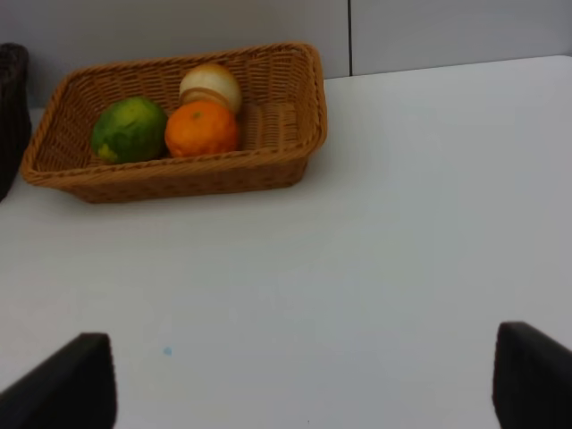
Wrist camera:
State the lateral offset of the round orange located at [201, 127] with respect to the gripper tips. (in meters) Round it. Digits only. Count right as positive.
-0.08

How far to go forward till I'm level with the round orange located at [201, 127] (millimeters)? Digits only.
425

